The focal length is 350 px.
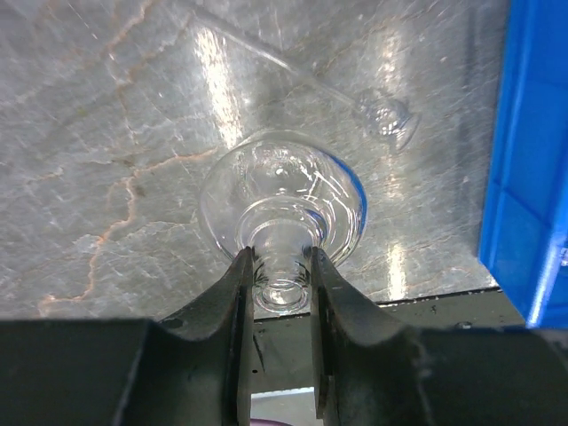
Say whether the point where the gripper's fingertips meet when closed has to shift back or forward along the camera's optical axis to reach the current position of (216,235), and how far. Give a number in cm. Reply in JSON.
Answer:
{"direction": "forward", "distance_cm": 2.1}

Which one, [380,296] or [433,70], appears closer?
[433,70]

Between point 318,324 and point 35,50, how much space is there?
253 millimetres

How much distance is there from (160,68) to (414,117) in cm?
18.0

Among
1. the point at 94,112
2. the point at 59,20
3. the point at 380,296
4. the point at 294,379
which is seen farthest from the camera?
the point at 294,379

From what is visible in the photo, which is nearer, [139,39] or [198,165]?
[139,39]

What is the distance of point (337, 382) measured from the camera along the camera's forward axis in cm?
6.9

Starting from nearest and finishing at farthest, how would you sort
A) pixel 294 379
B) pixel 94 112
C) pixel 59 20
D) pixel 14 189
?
pixel 59 20 → pixel 94 112 → pixel 14 189 → pixel 294 379

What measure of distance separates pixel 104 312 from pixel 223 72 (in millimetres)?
267

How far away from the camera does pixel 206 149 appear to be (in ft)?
0.86

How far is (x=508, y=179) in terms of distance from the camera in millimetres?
248

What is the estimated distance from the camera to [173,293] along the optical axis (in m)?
0.34

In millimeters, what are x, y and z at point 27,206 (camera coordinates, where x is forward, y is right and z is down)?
(284, -216, -7)

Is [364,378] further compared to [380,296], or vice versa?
[380,296]

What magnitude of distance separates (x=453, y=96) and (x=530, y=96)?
0.05m

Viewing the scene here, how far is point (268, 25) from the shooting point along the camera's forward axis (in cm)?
22.0

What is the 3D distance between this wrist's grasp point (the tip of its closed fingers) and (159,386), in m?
0.11

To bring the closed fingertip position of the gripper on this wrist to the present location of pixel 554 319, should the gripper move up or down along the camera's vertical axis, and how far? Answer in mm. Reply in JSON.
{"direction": "down", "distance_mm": 59}

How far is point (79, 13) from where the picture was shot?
0.21 metres

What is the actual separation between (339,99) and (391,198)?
93mm

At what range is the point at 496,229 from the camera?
27.6 cm

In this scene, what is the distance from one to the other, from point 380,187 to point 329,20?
12.7 cm

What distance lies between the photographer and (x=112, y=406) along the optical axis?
0.110ft

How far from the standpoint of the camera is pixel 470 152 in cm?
26.5

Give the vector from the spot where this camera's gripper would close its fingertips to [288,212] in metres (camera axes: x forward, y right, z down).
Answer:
(0.012, 0.002, -0.019)

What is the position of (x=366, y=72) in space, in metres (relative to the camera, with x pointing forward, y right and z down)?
(0.235, 0.052, -0.096)

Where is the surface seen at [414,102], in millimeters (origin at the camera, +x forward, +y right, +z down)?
(245, 89, -79)
